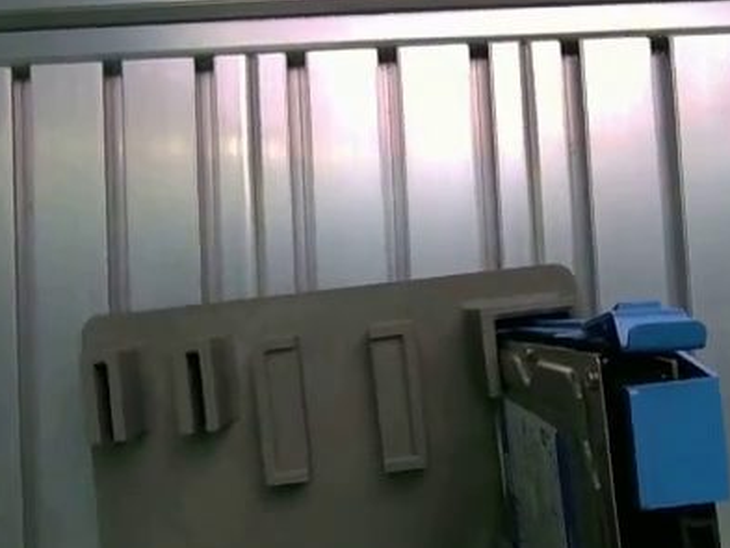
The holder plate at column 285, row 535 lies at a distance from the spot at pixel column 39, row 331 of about 13.3 centimetres.
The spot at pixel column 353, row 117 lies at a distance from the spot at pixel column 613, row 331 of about 18.6 centimetres.
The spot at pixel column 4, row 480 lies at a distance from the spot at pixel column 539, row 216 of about 25.0 centimetres.
